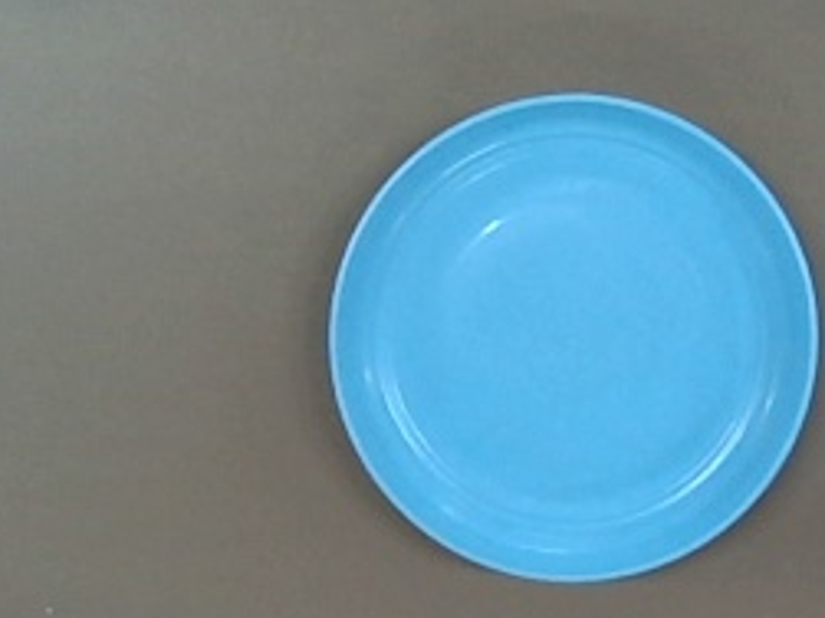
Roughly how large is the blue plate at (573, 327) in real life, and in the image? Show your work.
Physical span ≈ 19.9 cm
Edge pixels: (402, 511), (744, 169)
Span in the image = √((744 − 402)² + (511 − 169)²) = 484 px
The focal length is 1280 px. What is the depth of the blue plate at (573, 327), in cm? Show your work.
Depth = focal length × physical span / span in the image = 1280 × 19.9 / 484 = 52.6 cm
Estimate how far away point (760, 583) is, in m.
0.558
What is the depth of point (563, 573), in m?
0.543
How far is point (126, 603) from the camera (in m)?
0.567
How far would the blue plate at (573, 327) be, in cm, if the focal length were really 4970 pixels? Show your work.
Depth = focal length × physical span / span in the image = 4970 × 19.9 / 484 = 204.3 cm
